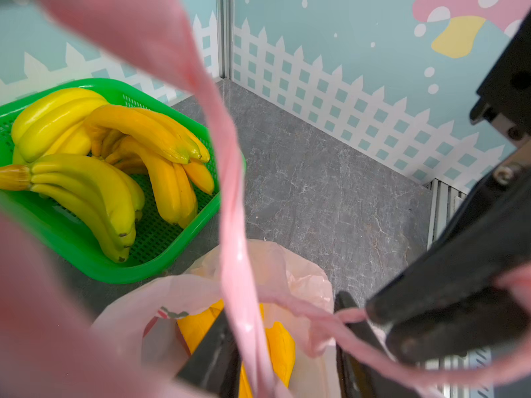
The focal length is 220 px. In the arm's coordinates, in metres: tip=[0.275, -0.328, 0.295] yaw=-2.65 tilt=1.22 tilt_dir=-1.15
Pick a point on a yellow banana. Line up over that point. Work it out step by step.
Yellow banana: at (76, 204)
Spot straight below the gripper: (252, 381)
Error right in the image ≈ -0.292 m
Error up in the image ≈ 0.190 m
Image right, in the arm's axes = (cos(yaw), sin(yaw)) = (cos(-2.65), sin(-2.65)) = (-0.882, -0.472)
Image up, in the arm's axes = (-sin(yaw), cos(yaw)) = (0.472, -0.882)
Move = error right · image right + error up · image up = -0.292 · (-0.882, -0.472) + 0.190 · (0.472, -0.882) = (0.347, -0.030) m
Goal = tip + move = (0.275, -0.328) + (0.347, -0.030) = (0.622, -0.358) m
Distance to move = √(0.347² + (-0.030)²) = 0.348 m
Lined up before moving (within 0.02 m)? 0.348 ≥ 0.02, so no
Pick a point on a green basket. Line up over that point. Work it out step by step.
Green basket: at (162, 240)
Spot straight below the gripper: (252, 381)
Error right in the image ≈ -0.170 m
Error up in the image ≈ 0.172 m
Image right, in the arm's axes = (cos(yaw), sin(yaw)) = (cos(-2.65), sin(-2.65)) = (-0.882, -0.472)
Image up, in the arm's axes = (-sin(yaw), cos(yaw)) = (0.472, -0.882)
Move = error right · image right + error up · image up = -0.170 · (-0.882, -0.472) + 0.172 · (0.472, -0.882) = (0.231, -0.071) m
Goal = tip + move = (0.275, -0.328) + (0.231, -0.071) = (0.506, -0.399) m
Distance to move = √(0.231² + (-0.071)²) = 0.242 m
Lined up before moving (within 0.02 m)? 0.242 ≥ 0.02, so no
